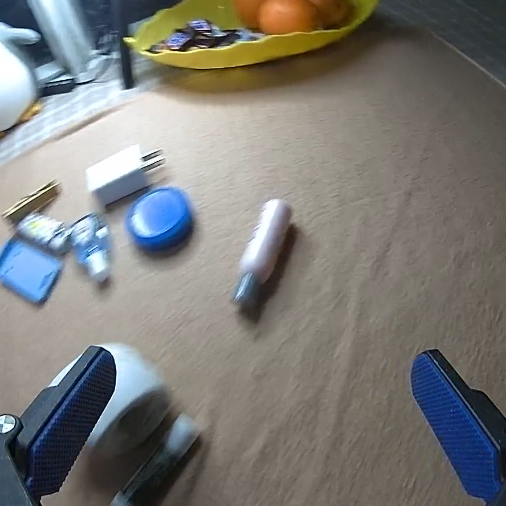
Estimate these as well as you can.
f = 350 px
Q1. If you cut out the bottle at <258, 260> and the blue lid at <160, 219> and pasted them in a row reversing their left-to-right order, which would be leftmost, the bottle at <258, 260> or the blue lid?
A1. the bottle

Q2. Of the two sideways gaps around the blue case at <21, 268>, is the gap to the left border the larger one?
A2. no

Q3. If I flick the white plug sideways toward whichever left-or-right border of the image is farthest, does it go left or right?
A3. right

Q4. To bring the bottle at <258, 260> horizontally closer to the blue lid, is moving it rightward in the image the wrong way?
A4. yes

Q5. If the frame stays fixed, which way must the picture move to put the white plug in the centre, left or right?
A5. right

